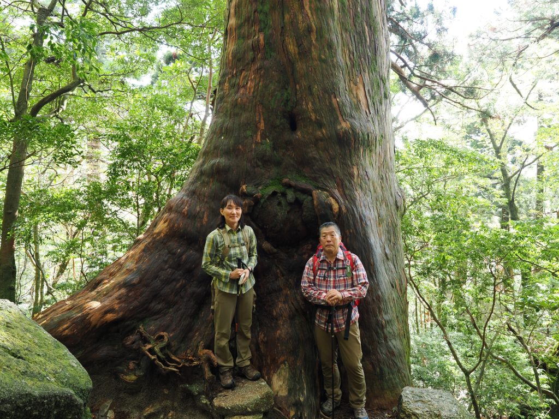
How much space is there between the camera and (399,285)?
13.1 ft

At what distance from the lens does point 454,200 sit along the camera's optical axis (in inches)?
331

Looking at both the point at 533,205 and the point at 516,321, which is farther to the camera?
the point at 533,205

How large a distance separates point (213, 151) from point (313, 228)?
145 centimetres

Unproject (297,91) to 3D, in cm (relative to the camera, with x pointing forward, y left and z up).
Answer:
(371, -20, 131)

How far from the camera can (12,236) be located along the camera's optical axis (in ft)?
20.8

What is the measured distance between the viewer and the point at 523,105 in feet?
43.0

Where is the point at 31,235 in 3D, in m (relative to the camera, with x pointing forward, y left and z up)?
(6.56, 4.86, -0.52)

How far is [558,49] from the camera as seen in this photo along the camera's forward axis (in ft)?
35.8

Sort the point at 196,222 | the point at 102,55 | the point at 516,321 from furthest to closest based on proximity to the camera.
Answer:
1. the point at 102,55
2. the point at 516,321
3. the point at 196,222

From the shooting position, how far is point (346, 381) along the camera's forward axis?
3342 millimetres

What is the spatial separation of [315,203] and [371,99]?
5.82 feet

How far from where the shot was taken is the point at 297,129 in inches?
145

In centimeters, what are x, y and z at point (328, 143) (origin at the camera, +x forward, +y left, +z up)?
(360, -53, 71)

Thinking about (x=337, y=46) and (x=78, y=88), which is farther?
(x=78, y=88)

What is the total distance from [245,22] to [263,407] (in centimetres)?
403

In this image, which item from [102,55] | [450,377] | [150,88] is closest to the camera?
[450,377]

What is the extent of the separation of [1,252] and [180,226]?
19.3ft

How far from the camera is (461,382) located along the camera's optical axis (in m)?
7.05

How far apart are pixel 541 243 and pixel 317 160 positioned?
5.49 m

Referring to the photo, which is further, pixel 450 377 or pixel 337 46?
pixel 450 377

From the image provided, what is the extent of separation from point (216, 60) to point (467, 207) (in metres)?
8.67

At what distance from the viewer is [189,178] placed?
3.84m
